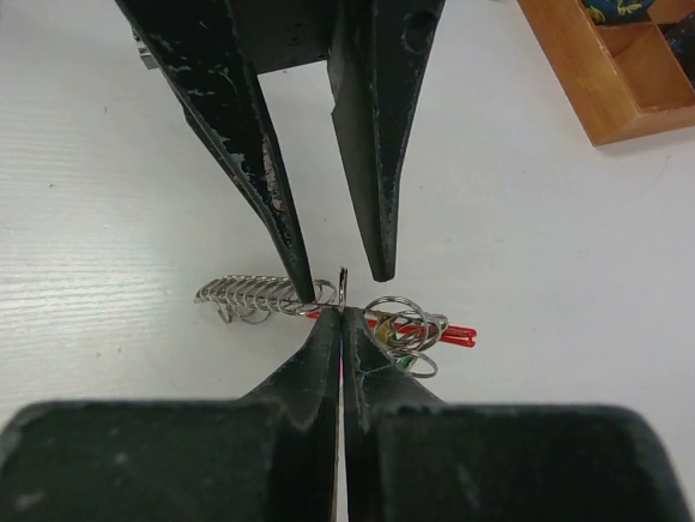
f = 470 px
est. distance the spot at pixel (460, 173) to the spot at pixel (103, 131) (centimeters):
24.5
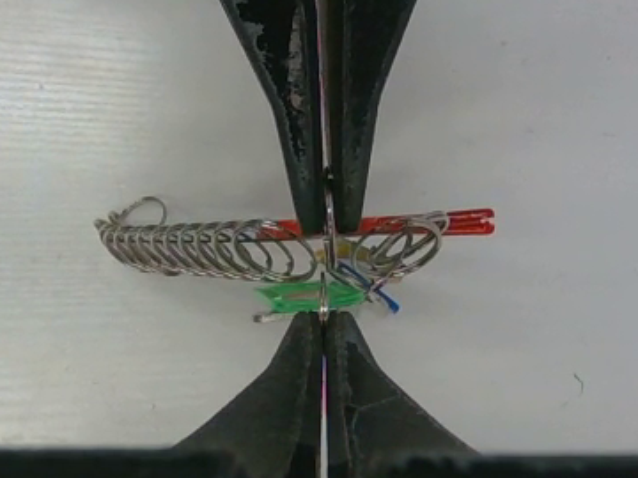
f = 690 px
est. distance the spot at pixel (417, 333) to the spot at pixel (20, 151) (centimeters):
18.6
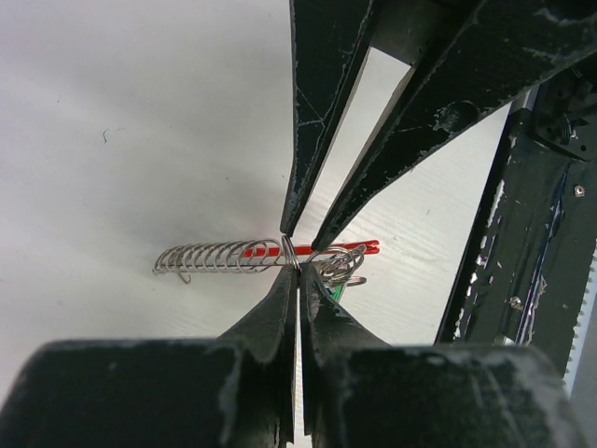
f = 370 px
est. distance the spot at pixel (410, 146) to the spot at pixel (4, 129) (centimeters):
29.3
